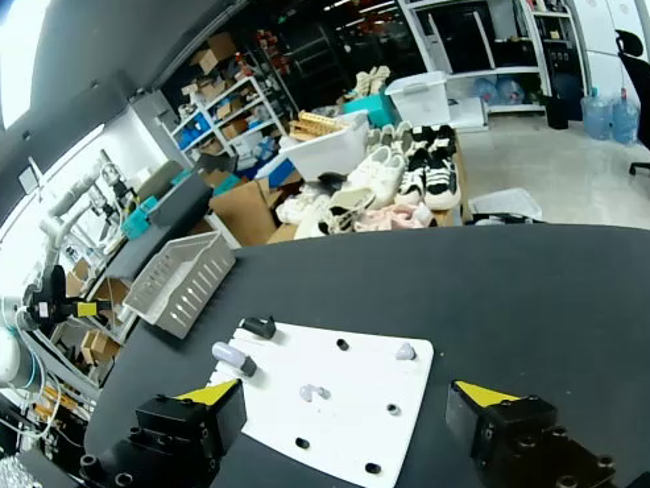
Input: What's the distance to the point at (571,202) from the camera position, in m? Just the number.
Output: 1.16
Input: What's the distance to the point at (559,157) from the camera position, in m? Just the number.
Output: 1.49
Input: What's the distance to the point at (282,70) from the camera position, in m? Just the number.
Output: 3.16
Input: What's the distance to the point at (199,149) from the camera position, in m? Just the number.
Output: 4.36
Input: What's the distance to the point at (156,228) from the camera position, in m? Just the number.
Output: 1.56
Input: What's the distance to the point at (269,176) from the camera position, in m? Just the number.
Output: 2.18
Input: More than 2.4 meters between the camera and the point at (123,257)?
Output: no
